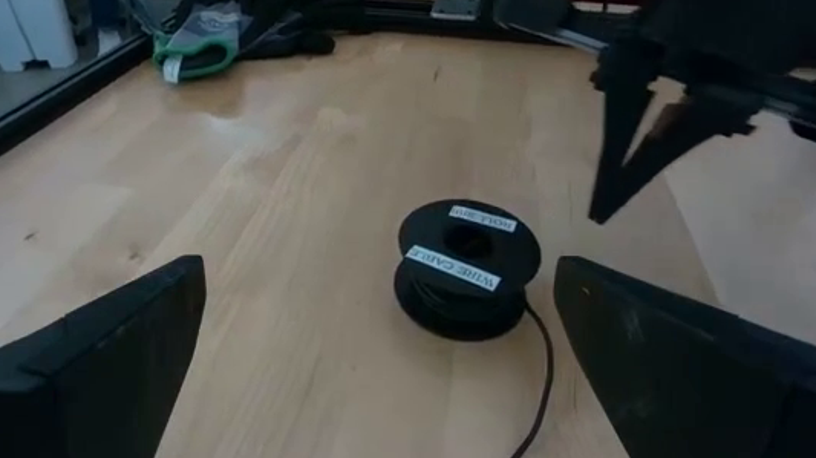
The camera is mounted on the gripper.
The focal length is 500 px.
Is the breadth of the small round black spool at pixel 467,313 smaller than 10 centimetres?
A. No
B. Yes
B. Yes
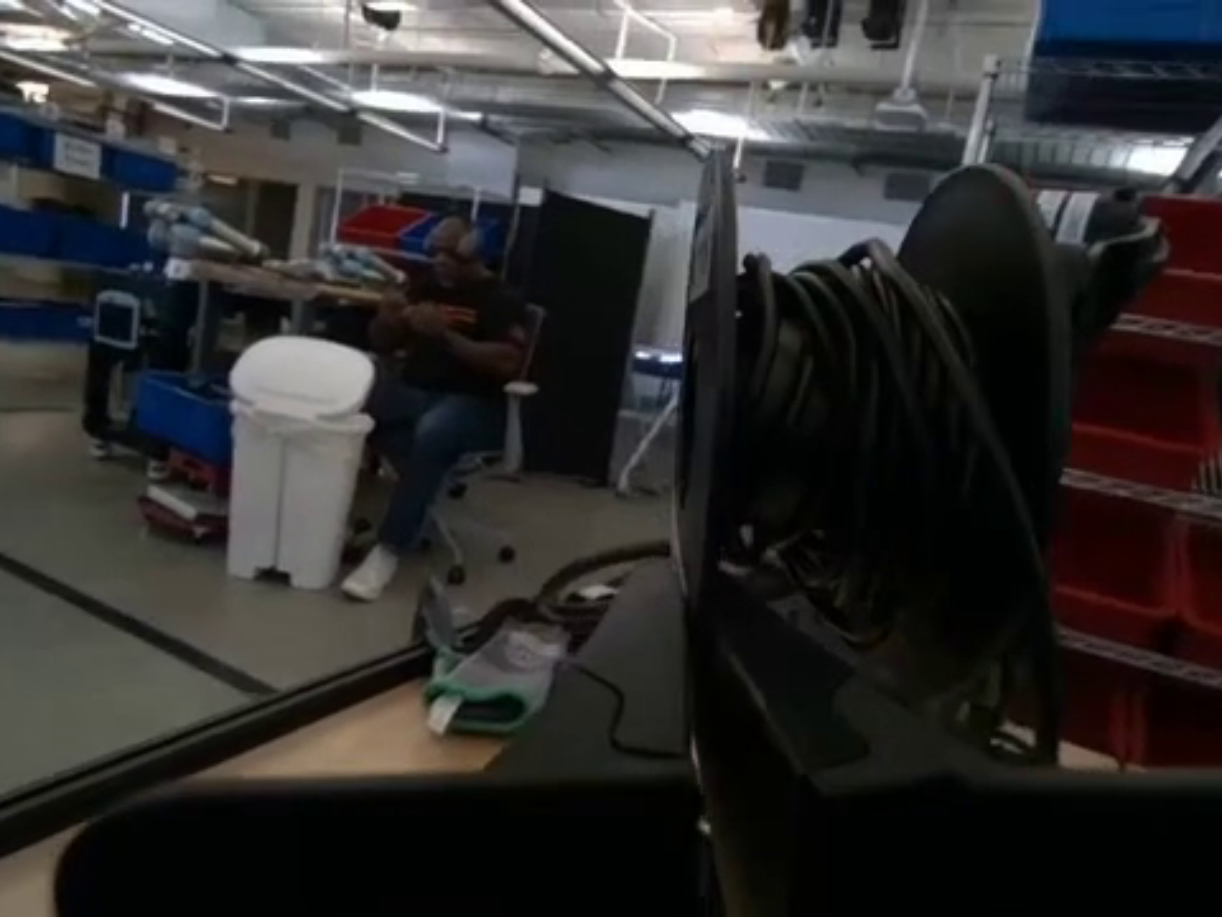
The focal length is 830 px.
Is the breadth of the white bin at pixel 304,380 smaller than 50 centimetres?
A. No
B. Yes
B. Yes
